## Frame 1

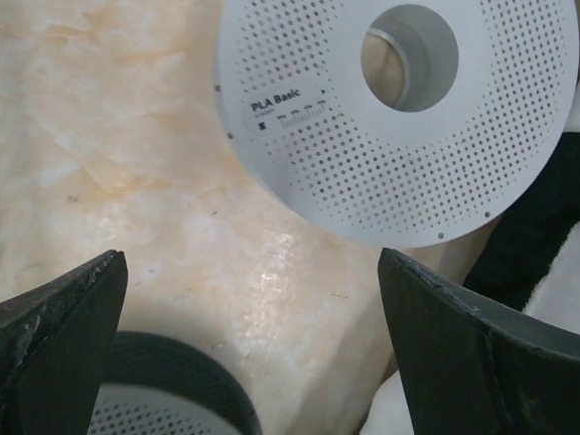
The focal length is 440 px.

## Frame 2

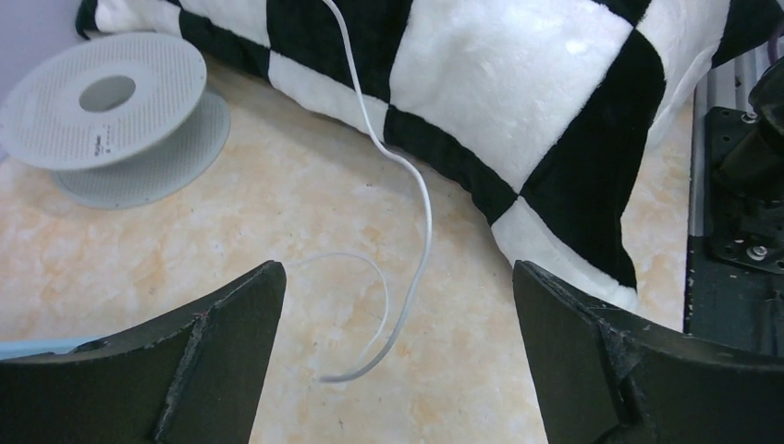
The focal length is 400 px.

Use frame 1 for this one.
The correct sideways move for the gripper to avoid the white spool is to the left.
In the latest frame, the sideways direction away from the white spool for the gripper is right.
